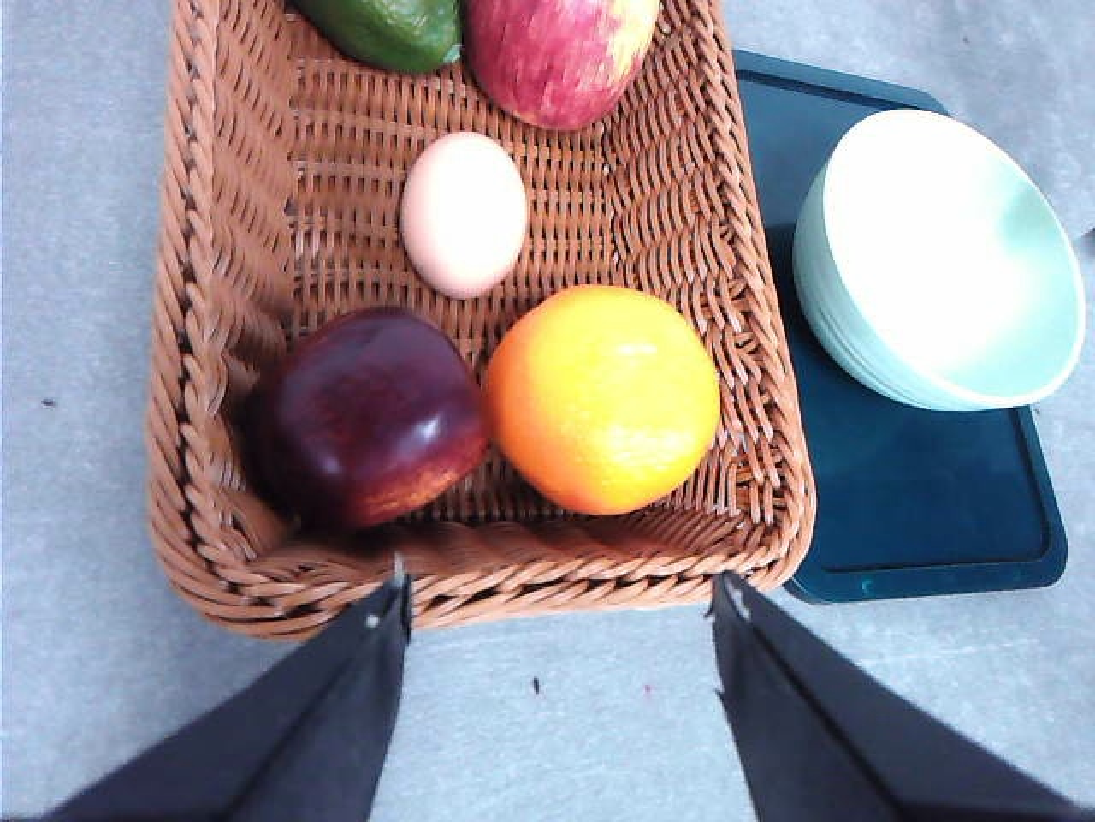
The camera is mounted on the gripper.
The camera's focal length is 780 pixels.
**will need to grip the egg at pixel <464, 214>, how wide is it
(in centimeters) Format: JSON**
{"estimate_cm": 4.4}

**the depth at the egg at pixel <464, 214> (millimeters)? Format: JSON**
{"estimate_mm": 264}

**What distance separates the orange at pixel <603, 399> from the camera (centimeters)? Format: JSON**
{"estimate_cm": 23.6}

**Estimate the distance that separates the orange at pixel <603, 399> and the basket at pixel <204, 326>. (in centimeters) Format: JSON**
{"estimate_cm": 11.2}

